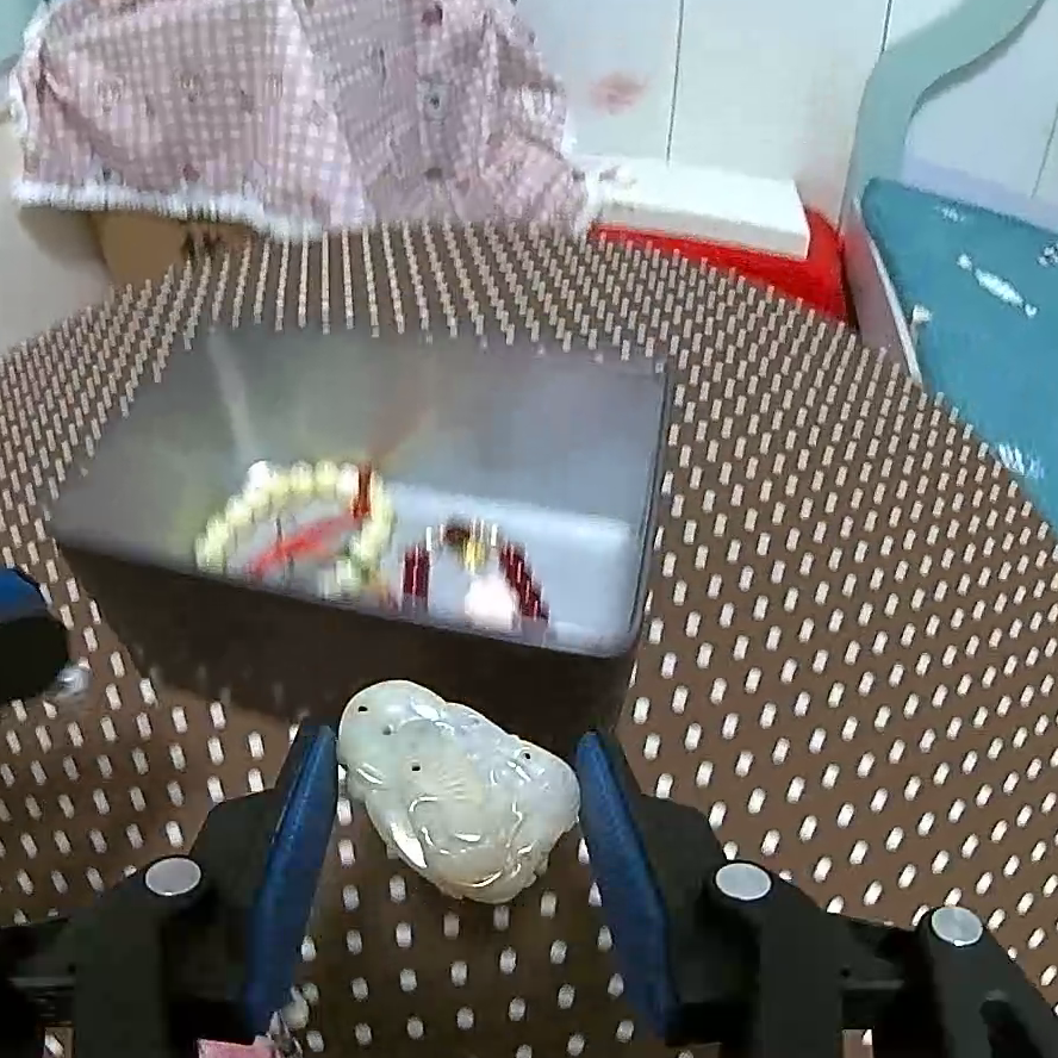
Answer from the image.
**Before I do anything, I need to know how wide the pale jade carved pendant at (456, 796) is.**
Maybe 0.027 meters.

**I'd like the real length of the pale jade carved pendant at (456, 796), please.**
It measures roughly 0.040 meters.

